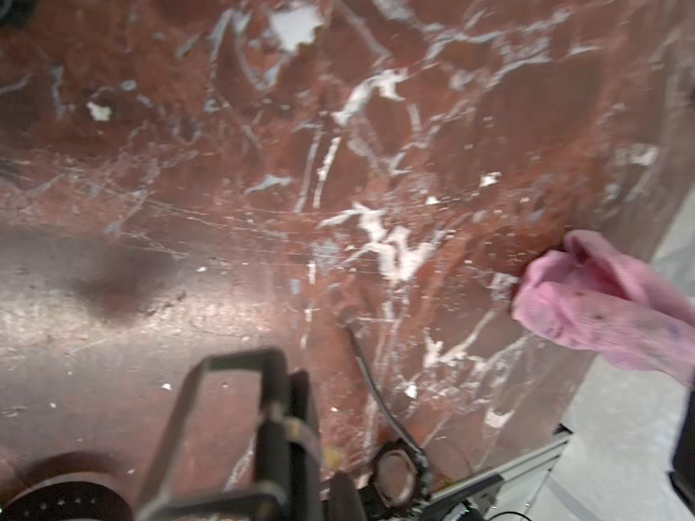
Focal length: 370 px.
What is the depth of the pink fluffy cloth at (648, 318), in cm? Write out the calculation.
Physical span ≈ 7.1 cm
Endpoints: (627, 368), (665, 280)
Span in the image = √((665 - 627)² + (368 - 280)²) = 96 px
Distance = focal length × physical span / span in the image = 370 × 7.1 / 96 = 27.4 cm
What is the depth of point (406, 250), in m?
0.23
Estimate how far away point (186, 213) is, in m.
0.15
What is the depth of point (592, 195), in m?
0.32
